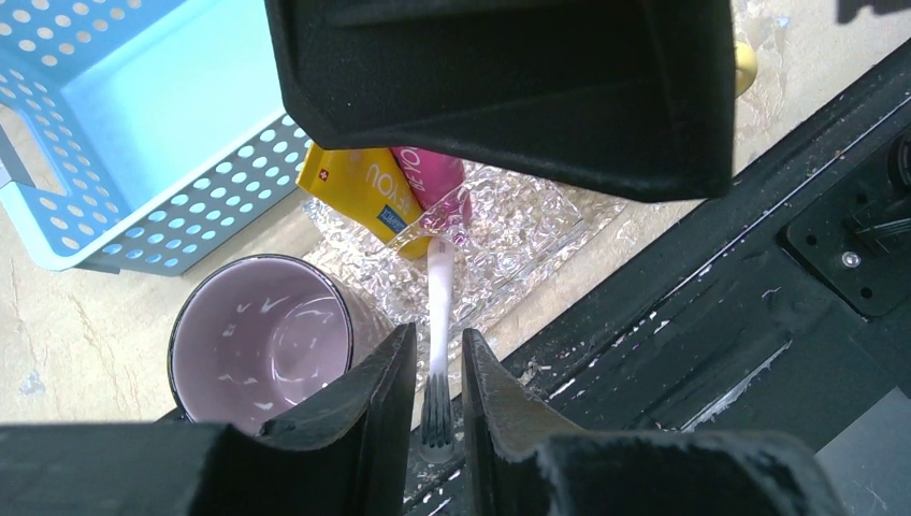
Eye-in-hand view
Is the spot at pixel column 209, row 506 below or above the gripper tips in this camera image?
In the camera image, the spot at pixel column 209, row 506 is below the gripper tips.
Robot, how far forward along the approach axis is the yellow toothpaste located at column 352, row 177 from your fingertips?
Counting only the direction the gripper points, the yellow toothpaste located at column 352, row 177 is ahead of the jaw tips by 6.3cm.
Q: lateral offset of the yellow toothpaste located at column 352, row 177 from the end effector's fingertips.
For the fingers to line up with the yellow toothpaste located at column 352, row 177, the hand should shift 3.5cm left.
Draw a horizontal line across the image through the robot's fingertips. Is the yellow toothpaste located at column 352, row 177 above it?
Yes.
